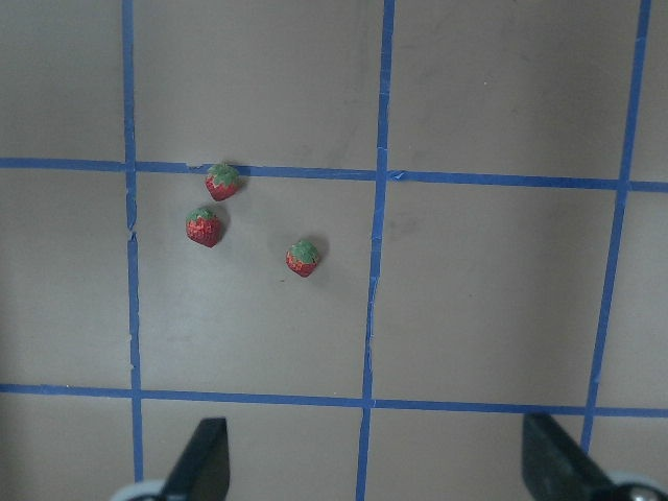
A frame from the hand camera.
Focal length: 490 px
lateral delta fingertips to the red strawberry located at (203, 224)
In inches, please. Number only. Positive means right.
-5.5
Along the line the hand is pointing, how far ahead of the fingertips does the red strawberry located at (203, 224) lie? In inches, please. Number only.
11.8
To point my fingers straight at the red strawberry located at (203, 224), up or down in my image?
up
